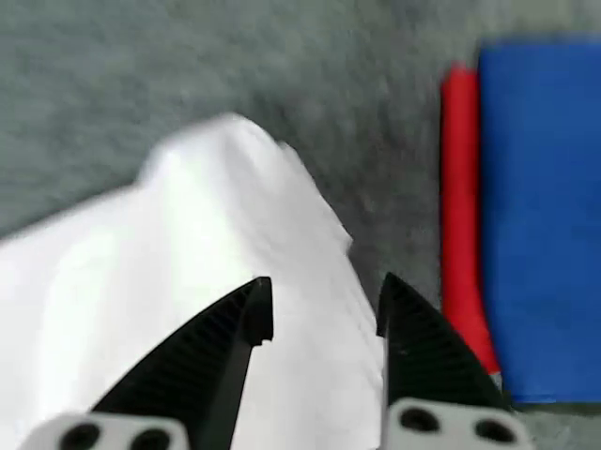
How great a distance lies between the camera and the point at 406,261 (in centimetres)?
21.5

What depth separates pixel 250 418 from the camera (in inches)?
7.71

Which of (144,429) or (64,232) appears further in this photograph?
(64,232)

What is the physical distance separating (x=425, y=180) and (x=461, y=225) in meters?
0.029

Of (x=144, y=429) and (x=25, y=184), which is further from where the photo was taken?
(x=25, y=184)

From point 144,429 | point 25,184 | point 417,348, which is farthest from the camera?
point 25,184

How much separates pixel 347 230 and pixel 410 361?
12.2 cm

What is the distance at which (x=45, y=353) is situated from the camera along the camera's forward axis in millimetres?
180

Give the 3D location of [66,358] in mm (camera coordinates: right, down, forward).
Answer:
(-95, 59, 182)

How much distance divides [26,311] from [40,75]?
10.2 centimetres

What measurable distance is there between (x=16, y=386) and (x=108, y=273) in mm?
58

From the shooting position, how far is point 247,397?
0.196 m

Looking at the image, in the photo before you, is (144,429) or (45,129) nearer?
(144,429)

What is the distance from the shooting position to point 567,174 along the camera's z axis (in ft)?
0.618

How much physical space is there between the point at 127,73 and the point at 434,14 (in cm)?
15.7

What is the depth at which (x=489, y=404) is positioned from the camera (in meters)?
0.078

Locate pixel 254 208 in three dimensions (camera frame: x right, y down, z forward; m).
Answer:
(-0.016, -0.005, 0.201)

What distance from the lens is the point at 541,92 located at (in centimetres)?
19.0

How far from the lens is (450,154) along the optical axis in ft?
0.704

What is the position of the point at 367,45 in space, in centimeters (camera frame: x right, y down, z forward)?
(3.9, -8.8, 21.7)

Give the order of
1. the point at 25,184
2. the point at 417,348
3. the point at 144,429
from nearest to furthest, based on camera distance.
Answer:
1. the point at 144,429
2. the point at 417,348
3. the point at 25,184

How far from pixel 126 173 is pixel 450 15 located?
183 millimetres

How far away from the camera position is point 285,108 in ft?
0.681
